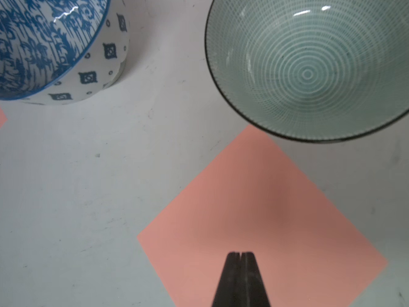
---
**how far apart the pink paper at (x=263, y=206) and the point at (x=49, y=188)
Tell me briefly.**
That's roughly 18.2 cm.

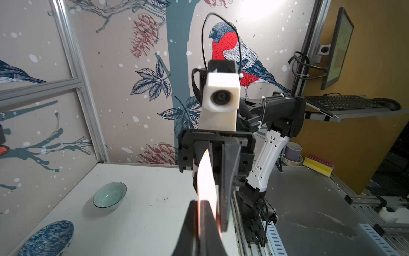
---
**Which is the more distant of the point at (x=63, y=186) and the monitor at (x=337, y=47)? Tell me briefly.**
the point at (x=63, y=186)

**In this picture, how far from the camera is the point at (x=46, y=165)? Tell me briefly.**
The depth is 57.9 cm.

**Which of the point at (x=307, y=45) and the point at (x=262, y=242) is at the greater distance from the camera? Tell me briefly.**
It would be the point at (x=307, y=45).

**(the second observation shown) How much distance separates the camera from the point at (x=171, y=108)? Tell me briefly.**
About 74.0 cm from the camera.

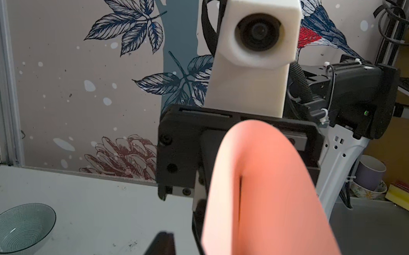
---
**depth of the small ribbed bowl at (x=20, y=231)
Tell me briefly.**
59.3 cm from the camera.

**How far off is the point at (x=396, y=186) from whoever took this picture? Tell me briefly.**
82.8 cm or so.

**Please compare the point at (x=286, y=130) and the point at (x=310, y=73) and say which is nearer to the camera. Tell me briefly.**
The point at (x=286, y=130) is closer to the camera.

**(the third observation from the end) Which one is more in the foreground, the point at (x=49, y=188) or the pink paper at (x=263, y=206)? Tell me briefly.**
Pretty sure it's the pink paper at (x=263, y=206).

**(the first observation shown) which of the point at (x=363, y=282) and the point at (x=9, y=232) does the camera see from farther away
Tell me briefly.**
That would be the point at (x=9, y=232).

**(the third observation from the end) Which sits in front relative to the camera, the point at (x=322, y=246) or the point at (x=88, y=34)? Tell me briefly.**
Closer: the point at (x=322, y=246)

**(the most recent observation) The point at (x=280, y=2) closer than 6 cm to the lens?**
no

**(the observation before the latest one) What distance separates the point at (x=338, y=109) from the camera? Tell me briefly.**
Looks like 55.2 cm.

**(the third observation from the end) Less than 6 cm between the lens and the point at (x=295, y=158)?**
no

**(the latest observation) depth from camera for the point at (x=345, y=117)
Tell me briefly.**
The depth is 42.8 cm.

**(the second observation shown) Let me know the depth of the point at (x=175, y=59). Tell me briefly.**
Around 64.7 cm.

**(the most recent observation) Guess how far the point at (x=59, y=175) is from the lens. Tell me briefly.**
Estimated at 78.3 cm.

